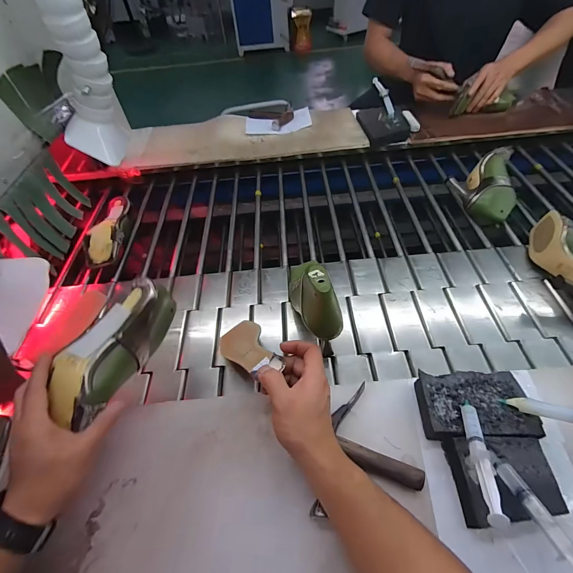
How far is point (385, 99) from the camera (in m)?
0.962
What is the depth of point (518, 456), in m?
0.342
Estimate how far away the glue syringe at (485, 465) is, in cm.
33.3
